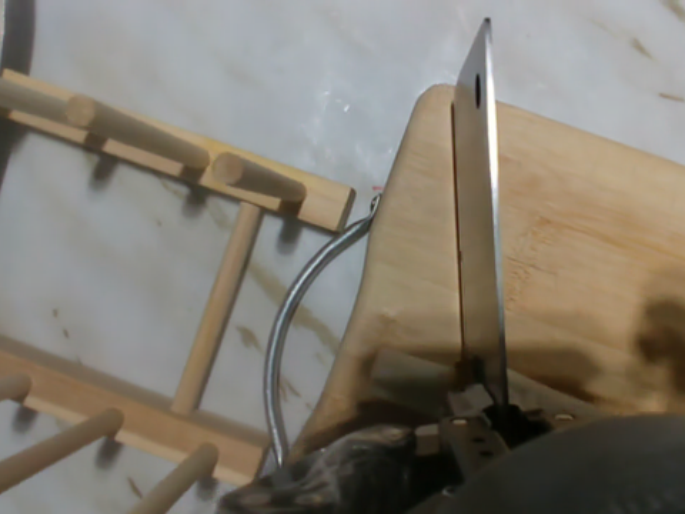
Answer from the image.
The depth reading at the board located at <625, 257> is 26 cm.
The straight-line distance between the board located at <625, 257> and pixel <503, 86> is 9 cm.
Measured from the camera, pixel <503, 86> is 28 cm away.
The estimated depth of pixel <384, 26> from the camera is 28 cm.
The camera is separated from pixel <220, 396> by 29 cm.
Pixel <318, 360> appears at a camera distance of 29 cm.
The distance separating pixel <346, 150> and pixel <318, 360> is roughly 9 cm.
